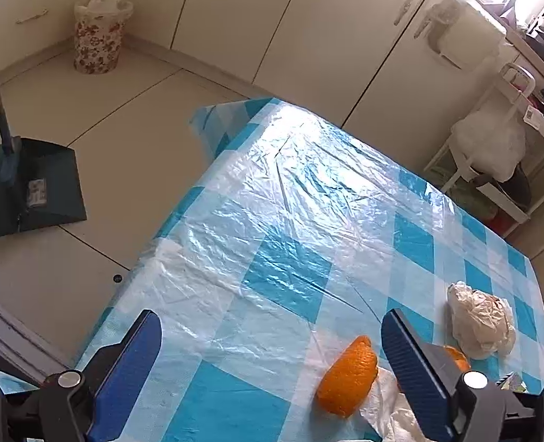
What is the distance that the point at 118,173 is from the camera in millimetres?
744

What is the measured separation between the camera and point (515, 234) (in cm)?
94.3

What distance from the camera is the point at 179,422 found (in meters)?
0.13

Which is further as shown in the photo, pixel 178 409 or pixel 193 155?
pixel 193 155

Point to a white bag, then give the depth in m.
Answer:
[100, 28], 0.819 m

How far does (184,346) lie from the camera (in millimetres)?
157

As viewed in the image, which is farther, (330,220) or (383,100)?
(383,100)

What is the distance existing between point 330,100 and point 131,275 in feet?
3.48

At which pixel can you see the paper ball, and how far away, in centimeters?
(478, 320), 22.7 centimeters

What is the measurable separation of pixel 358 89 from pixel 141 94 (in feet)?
2.44

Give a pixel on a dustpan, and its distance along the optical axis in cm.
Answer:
(32,187), 60.0 cm

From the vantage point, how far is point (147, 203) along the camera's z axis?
72.7cm

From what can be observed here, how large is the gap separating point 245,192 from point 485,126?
2.800 ft

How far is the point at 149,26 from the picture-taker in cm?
103.8

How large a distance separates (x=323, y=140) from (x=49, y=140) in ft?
2.56

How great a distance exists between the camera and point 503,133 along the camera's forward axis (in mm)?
704

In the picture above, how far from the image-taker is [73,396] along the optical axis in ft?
0.20

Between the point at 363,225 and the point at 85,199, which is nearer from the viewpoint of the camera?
the point at 363,225

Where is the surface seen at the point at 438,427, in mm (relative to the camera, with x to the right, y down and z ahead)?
(43, 53, 62)

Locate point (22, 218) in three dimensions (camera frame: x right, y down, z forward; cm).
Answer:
(-50.3, -0.8, 50.4)
